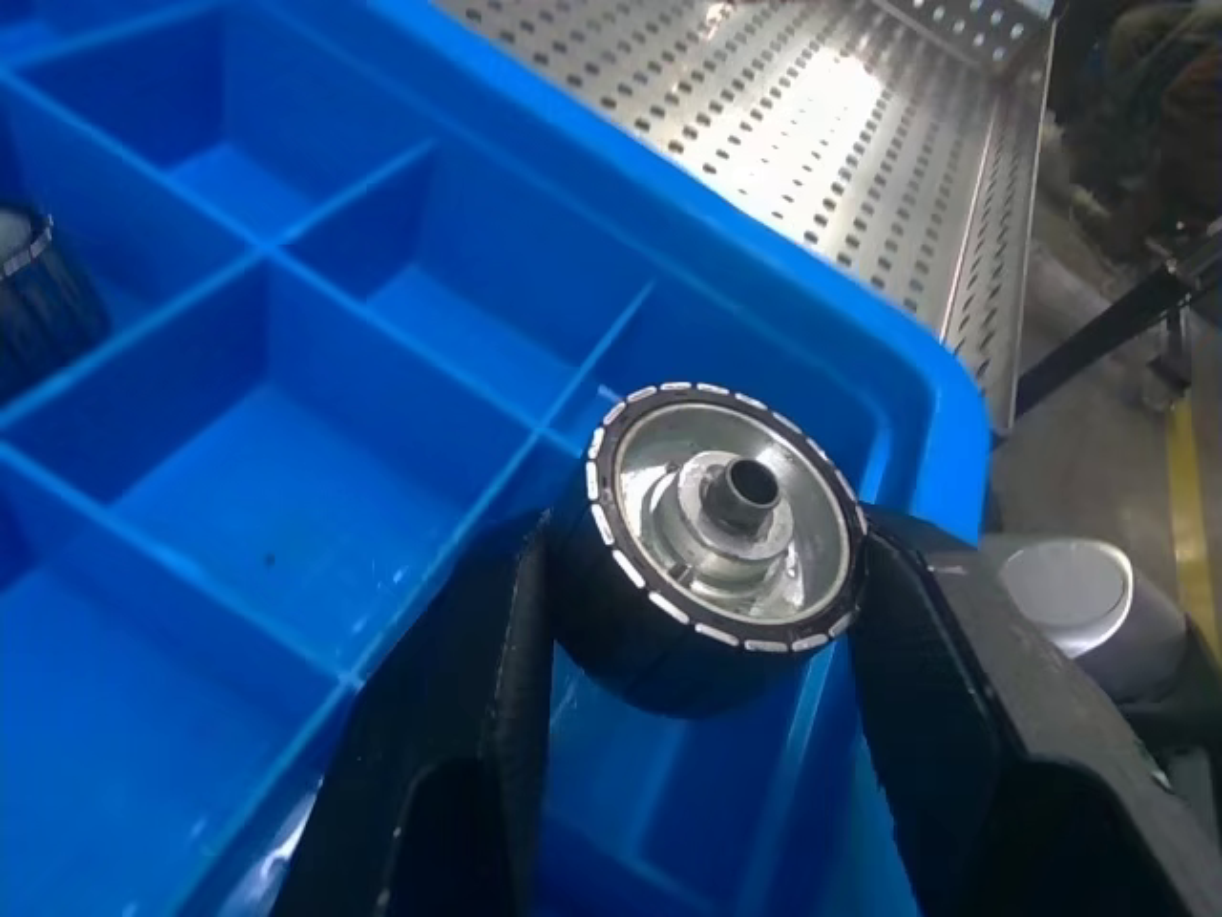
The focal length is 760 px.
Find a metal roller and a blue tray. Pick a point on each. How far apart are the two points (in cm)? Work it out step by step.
Metal roller: at (711, 526), depth ≈ 8.6 cm
Blue tray: at (384, 266), depth ≈ 17.1 cm
Difference in the image plane ≈ 8.1 cm
Depth difference = 17.1 − 8.6 = 8.5 cm
Distance = √(difference in the image plane² + depth difference²) = √(8.1² + 8.5²) = 11.7 cm
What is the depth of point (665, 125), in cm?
31.1
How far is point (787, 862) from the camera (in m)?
0.10
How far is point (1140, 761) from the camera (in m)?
0.06
